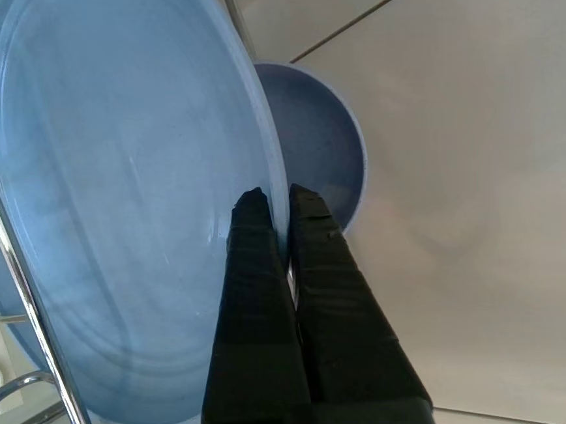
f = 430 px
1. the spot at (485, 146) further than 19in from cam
no
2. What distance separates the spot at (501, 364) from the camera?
approximately 12.5in
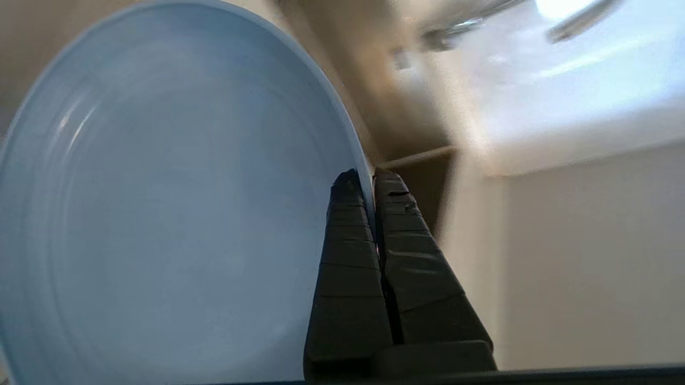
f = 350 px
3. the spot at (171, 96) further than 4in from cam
yes
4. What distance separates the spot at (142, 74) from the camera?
approximately 7.6in
